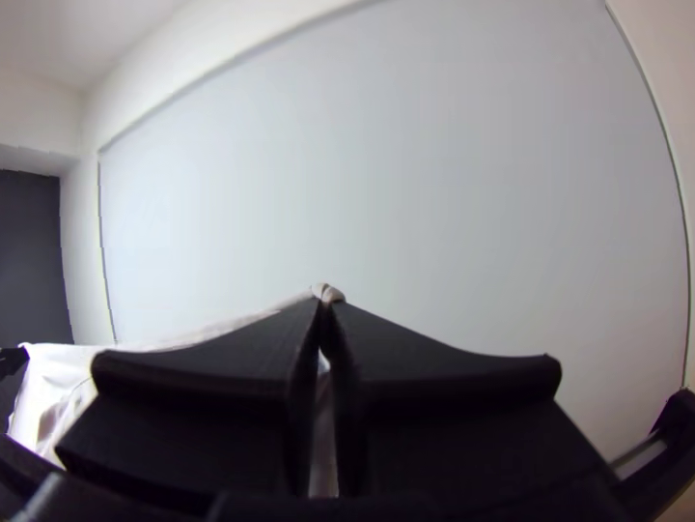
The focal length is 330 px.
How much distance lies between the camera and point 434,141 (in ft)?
2.099

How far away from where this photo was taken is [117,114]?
1.065 meters

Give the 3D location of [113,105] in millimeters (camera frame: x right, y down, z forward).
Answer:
(-1041, -662, 1083)

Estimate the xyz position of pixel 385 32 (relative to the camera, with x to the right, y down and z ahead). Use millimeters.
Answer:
(101, -540, 653)

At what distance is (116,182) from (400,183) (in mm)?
1102

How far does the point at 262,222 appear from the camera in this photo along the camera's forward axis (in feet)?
2.621

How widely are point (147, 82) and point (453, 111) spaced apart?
3.723 feet

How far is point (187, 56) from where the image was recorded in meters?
0.892

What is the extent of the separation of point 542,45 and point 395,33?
35.2cm

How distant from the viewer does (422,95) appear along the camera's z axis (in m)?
0.639

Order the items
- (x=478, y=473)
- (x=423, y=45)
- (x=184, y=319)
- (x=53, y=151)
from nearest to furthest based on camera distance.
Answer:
(x=478, y=473)
(x=423, y=45)
(x=184, y=319)
(x=53, y=151)

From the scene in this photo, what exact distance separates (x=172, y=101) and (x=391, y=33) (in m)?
0.761

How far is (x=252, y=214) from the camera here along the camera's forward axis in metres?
0.808

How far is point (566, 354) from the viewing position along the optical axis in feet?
1.852

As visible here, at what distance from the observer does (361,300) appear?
0.718 metres

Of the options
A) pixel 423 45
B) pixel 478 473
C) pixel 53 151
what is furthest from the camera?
pixel 53 151

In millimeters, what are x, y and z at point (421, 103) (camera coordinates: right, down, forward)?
(163, -331, 642)

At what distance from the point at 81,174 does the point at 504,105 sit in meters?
1.748

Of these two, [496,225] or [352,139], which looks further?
[352,139]

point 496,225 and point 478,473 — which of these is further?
point 496,225

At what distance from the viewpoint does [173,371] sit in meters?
0.038

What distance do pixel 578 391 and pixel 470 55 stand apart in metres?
0.773

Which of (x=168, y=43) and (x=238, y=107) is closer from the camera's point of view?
(x=238, y=107)
